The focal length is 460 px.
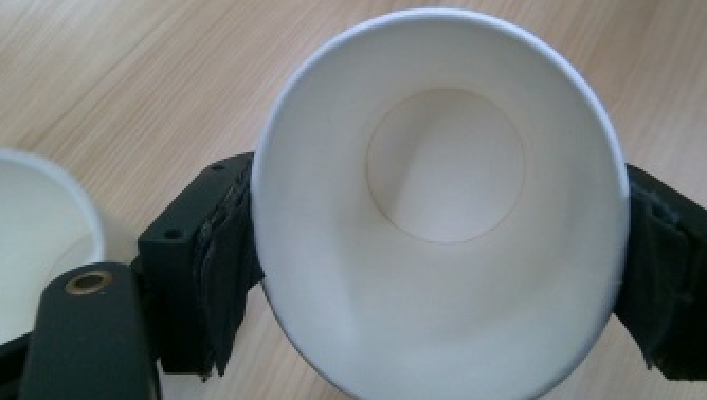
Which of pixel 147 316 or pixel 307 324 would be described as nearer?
pixel 147 316

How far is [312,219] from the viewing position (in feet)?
0.332

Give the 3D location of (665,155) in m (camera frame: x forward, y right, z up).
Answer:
(0.220, 0.155, 0.022)

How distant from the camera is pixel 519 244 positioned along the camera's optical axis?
0.109 m

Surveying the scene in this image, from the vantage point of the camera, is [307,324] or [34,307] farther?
[34,307]

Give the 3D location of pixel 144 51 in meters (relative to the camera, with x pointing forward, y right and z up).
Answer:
(0.231, -0.105, 0.075)

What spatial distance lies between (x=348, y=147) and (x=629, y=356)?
168 mm

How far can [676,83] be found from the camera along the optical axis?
9.03 inches

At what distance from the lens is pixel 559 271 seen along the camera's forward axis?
93 millimetres

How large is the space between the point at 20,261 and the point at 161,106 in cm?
8.8

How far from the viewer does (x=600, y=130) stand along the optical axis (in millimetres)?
79

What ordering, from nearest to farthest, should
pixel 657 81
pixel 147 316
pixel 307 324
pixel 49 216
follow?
pixel 147 316 < pixel 307 324 < pixel 49 216 < pixel 657 81

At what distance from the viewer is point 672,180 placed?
21.7 cm

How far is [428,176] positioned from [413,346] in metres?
0.050

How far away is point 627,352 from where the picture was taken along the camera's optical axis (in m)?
0.198

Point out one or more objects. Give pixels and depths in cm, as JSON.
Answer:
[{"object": "cup", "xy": [441, 210], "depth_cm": 13.1}]

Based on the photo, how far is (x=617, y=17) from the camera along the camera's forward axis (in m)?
0.239

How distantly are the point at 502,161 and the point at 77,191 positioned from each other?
0.403 feet
